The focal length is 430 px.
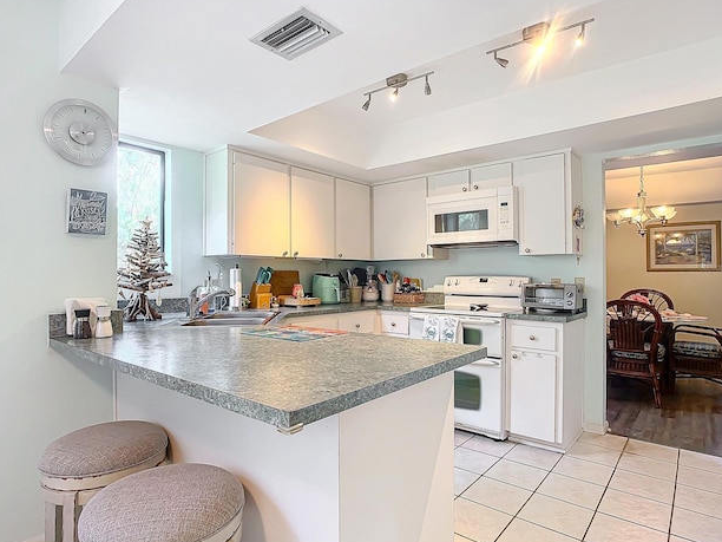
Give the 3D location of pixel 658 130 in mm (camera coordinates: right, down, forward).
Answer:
(1875, -883, 2664)

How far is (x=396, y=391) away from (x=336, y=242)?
8.99ft

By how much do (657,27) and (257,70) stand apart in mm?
1969

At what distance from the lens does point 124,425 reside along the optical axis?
1.61 m

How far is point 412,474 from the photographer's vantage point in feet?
4.32

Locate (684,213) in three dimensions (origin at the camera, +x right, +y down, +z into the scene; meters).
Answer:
(4.27, -0.76, 5.59)

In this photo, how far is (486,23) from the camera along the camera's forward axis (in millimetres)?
1550

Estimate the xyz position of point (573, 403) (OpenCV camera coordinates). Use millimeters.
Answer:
(1520, 942, 3045)

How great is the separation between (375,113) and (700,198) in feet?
15.3

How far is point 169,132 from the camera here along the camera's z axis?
9.02ft

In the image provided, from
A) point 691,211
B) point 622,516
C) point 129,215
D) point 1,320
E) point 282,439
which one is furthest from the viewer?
point 691,211

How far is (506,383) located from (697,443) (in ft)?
4.47

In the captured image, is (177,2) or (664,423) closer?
(177,2)

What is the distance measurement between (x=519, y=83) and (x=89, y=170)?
252cm

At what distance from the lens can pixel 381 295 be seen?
4.26m

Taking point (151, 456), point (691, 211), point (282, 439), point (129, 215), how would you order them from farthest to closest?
point (691, 211), point (129, 215), point (151, 456), point (282, 439)

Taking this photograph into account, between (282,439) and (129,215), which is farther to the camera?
(129,215)

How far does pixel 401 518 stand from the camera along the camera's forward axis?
1.28m

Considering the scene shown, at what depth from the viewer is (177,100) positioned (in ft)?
7.40

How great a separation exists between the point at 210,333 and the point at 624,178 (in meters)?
5.44

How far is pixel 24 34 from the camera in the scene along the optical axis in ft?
6.00

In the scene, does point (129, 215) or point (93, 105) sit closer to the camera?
point (93, 105)

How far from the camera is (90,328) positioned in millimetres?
1876
